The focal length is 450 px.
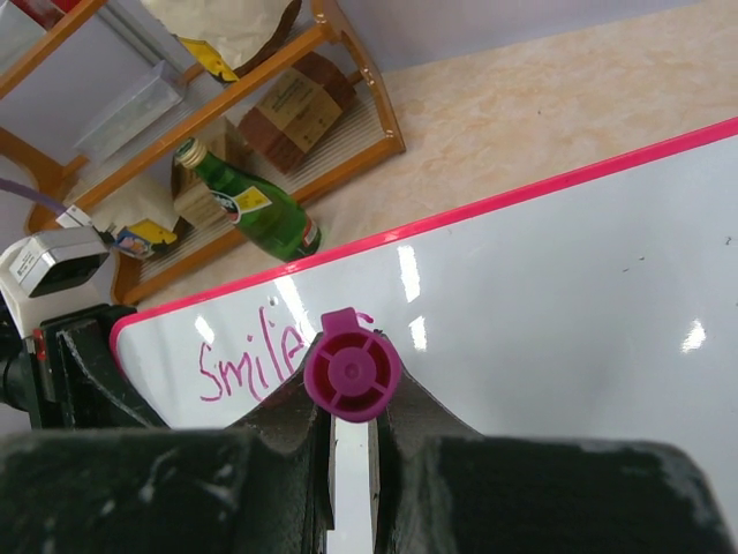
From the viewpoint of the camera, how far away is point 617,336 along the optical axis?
6.94 inches

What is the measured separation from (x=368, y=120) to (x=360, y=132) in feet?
0.066

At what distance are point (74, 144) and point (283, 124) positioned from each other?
28.8 cm

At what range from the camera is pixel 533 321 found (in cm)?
18.8

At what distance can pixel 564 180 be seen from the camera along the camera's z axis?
6.88 inches

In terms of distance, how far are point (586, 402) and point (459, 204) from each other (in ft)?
1.025

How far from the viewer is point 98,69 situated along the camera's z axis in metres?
0.740

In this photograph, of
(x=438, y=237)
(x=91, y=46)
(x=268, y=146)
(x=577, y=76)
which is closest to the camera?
(x=438, y=237)

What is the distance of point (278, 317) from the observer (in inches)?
9.57

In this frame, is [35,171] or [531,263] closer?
[531,263]

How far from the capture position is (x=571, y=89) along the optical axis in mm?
461

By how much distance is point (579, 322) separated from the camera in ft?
0.595

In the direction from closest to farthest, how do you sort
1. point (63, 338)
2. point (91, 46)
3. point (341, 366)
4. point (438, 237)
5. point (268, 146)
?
point (341, 366), point (438, 237), point (63, 338), point (268, 146), point (91, 46)

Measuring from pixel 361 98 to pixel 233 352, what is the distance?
46.0 cm

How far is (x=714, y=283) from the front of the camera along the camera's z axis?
16.2cm

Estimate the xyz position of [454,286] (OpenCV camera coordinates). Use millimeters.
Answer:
(38, 3, 200)

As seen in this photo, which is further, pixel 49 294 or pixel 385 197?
pixel 385 197

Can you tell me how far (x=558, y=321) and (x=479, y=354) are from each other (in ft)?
0.121

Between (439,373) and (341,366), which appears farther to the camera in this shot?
(439,373)

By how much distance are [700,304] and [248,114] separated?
0.606 m

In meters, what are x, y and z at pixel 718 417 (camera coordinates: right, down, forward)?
(0.130, 0.051, 0.166)

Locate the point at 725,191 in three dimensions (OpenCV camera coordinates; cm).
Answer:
(12.4, -3.1, 15.6)

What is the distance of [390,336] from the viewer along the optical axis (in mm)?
217
